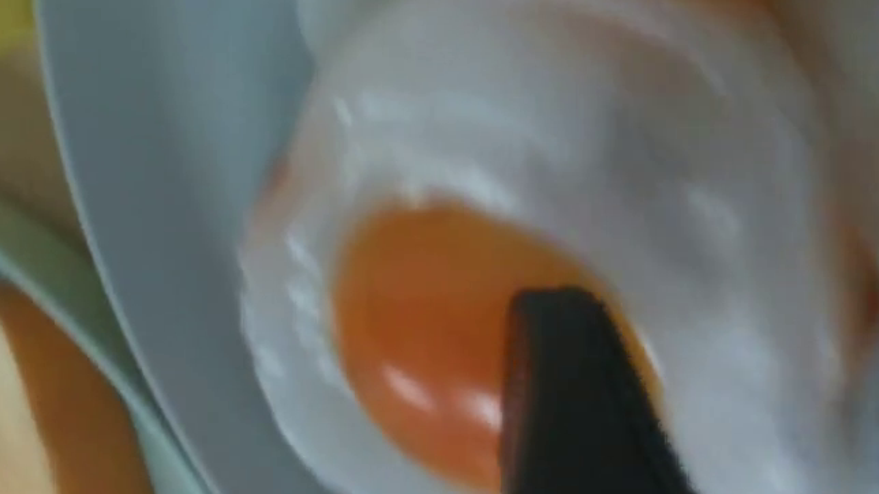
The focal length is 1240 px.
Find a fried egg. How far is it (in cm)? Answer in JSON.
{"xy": [553, 139], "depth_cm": 11.1}
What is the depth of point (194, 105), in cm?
16.1
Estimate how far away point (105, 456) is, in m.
0.191
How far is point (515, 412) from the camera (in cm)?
9.2
